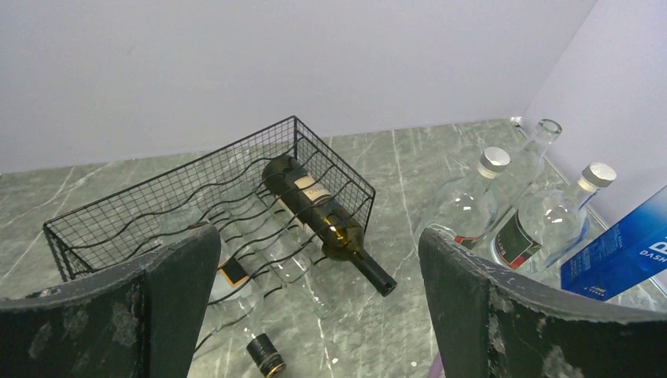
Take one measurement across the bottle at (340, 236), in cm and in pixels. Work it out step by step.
Real size ≈ 29.4 cm
Endpoints: (270, 162), (391, 290)
Size in the image = √((391 - 270)² + (290 - 162)²) = 176 px
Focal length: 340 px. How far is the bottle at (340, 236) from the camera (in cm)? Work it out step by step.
Distance from the camera = focal length · real size / size in the image = 340 · 29.4 / 176 = 56.8 cm
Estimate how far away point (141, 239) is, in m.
0.56
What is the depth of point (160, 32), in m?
0.52
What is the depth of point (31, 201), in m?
0.59
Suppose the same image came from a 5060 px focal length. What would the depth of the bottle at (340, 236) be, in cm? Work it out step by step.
Distance from the camera = focal length · real size / size in the image = 5060 · 29.4 / 176 = 845.2 cm
